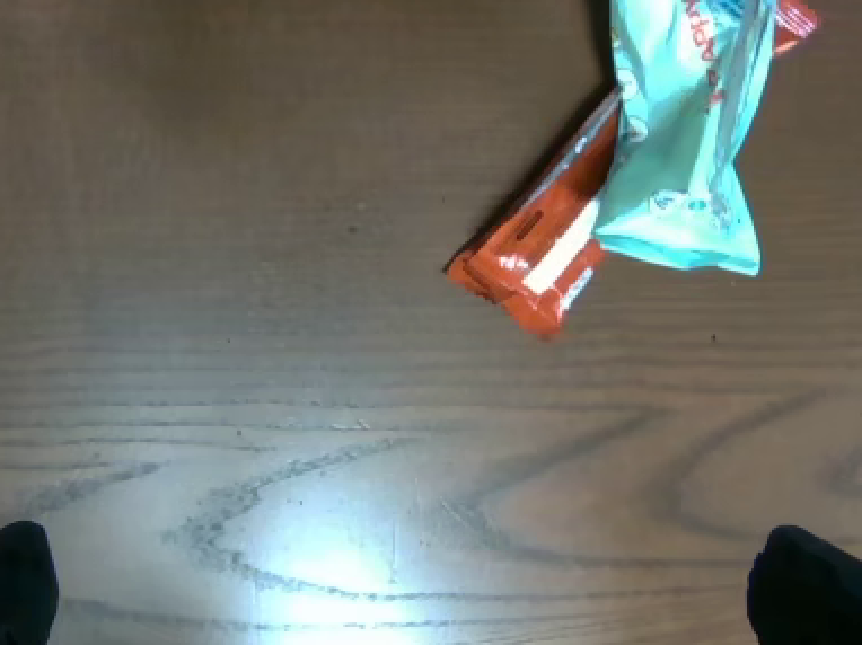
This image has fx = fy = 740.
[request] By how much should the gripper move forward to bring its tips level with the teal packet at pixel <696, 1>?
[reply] 0.215 m
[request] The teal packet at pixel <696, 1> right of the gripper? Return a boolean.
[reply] True
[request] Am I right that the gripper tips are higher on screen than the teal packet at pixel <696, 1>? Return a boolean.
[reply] False
